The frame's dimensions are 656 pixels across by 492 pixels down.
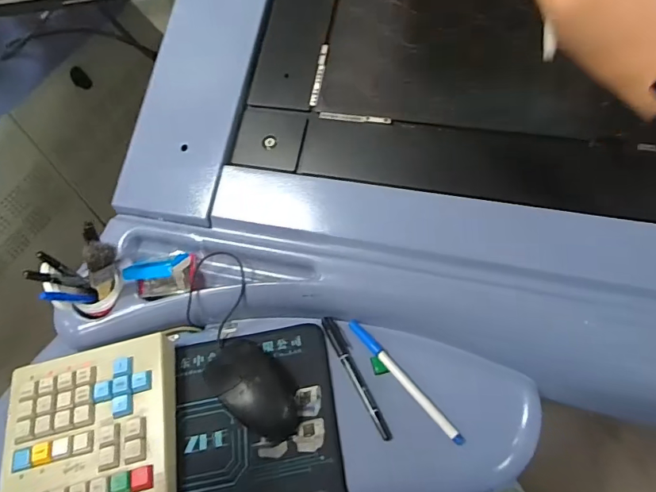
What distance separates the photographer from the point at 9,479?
43.2cm

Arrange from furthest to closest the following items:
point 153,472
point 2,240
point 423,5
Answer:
point 2,240, point 423,5, point 153,472

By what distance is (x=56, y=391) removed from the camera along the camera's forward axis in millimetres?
464

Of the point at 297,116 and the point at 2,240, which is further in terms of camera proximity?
the point at 2,240

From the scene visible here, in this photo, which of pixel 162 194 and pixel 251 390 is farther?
pixel 162 194

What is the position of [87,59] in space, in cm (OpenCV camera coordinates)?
(-49.2, -38.2, 95.1)

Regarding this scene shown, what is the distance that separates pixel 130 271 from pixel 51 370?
0.130 meters

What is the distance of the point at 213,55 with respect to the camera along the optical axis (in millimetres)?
555

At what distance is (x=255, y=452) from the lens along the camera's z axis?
439 mm

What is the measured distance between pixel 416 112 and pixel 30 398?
494mm

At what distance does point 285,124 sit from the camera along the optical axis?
1.701ft

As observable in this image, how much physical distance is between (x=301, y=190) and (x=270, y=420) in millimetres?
247

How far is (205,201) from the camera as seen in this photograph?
518 mm

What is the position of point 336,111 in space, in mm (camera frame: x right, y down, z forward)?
(10, -151, 507)

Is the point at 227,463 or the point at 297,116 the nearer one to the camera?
the point at 227,463

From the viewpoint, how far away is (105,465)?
427mm

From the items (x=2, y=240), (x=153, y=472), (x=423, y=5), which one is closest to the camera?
(x=153, y=472)

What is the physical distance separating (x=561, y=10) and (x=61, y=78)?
0.959 m

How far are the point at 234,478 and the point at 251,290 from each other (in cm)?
18.1

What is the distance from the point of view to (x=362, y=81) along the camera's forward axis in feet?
1.665

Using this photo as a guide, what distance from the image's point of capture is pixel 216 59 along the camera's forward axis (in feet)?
1.811

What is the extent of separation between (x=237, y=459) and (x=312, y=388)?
0.095 meters

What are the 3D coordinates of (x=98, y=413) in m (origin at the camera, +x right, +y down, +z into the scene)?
(-0.224, 0.164, 0.453)
